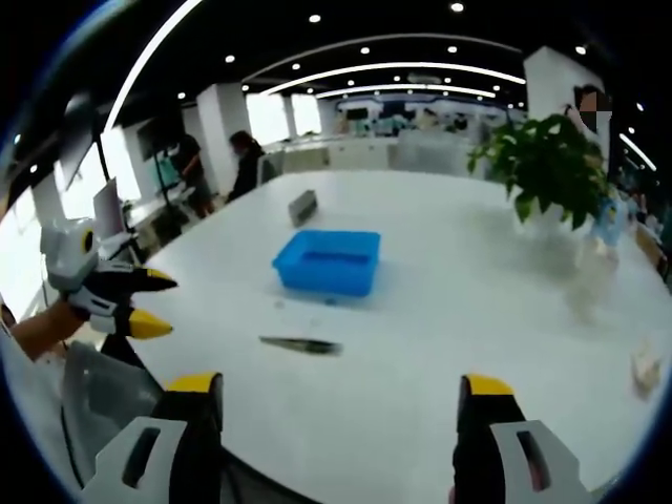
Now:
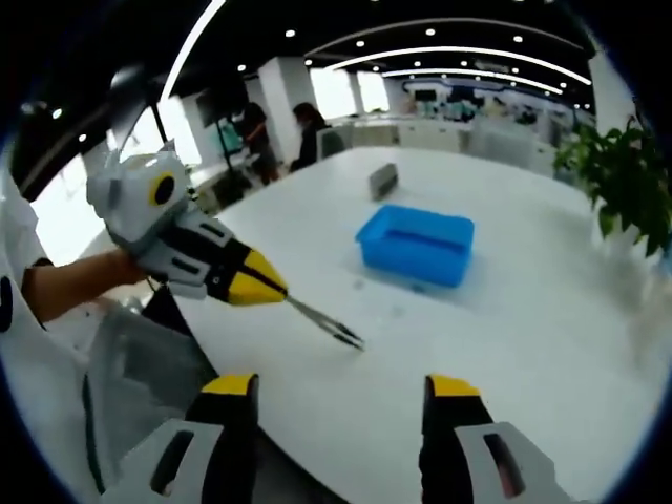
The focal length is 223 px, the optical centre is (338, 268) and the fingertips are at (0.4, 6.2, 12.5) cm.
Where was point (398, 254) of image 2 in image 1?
[312, 274]
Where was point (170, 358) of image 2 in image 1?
[128, 388]
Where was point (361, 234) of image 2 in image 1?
[278, 260]
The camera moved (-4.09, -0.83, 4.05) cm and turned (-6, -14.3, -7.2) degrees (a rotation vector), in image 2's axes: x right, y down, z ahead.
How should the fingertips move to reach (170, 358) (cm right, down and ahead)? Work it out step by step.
In image 1: (128, 388)
Lens distortion: too large to triangulate
Estimated depth ≈ 22.5 cm
Right of the camera ≈ -23.3 cm
Down from the camera ≈ 12.5 cm
Offset = (right, down, depth) - fingertips = (-23.3, 12.5, 22.5) - (0.4, 6.2, 12.5) = (-23.7, 6.3, 10.0) cm
Would closing now pinch that exact spot? no
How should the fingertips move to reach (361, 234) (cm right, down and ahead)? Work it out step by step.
In image 1: (278, 260)
Lens distortion: too large to triangulate
Estimated depth ≈ 34.0 cm
Right of the camera = (x - centre x) * depth / focal length = (361 - 338) * 34.0 / 223 = 3.5 cm
Down from the camera = (y - centre y) * depth / focal length = (234 - 268) * 34.0 / 223 = -5.2 cm
Offset = (right, down, depth) - fingertips = (3.5, -5.2, 34.0) - (0.4, 6.2, 12.5) = (3.1, -11.4, 21.5) cm
Would closing now pinch that exact spot? no
